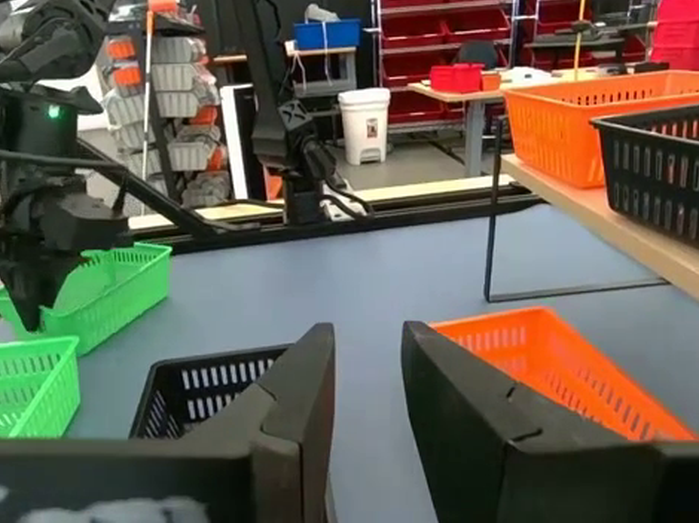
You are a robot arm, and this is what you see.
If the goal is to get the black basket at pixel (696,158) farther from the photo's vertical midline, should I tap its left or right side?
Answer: left
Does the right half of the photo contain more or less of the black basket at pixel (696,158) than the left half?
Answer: more
